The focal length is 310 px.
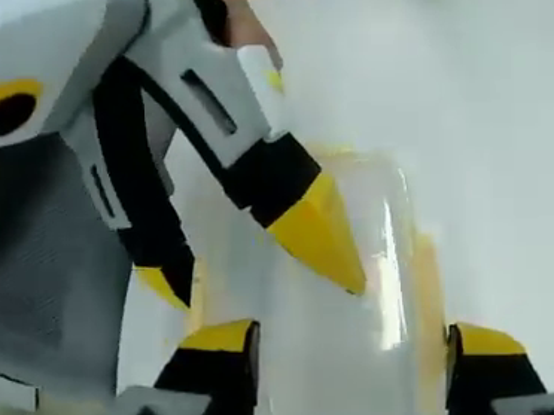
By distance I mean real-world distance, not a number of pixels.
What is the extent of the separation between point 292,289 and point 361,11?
1.260ft

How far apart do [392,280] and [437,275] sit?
30mm

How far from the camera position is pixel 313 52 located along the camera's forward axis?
34.7 centimetres

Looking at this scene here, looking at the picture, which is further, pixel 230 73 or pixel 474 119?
pixel 474 119

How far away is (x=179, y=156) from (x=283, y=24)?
25.6 centimetres

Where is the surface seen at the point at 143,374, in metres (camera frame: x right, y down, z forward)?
(-0.120, 0.140, 0.224)

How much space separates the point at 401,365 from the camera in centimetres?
16.6

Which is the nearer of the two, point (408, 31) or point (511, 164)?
point (511, 164)

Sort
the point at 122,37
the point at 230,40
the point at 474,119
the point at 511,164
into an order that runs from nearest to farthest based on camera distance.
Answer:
the point at 122,37 < the point at 230,40 < the point at 511,164 < the point at 474,119

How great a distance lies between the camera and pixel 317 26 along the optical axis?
38.1 centimetres

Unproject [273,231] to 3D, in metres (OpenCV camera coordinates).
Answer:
(-0.001, 0.008, 0.112)

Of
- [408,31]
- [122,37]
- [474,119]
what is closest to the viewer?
[122,37]

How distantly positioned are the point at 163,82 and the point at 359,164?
0.18m

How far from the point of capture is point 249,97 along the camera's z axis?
0.09 m

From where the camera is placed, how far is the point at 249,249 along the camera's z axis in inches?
9.64

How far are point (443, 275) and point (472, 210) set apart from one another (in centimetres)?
5.5

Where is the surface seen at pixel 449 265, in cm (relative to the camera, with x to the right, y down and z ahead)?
(11.2, 4.1, 18.4)

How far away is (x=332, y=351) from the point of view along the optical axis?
18.7 centimetres

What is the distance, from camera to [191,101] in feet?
0.32

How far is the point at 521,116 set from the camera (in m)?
0.21

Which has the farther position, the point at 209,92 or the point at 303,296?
the point at 303,296

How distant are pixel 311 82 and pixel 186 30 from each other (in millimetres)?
255

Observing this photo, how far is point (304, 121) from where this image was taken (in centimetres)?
29.2
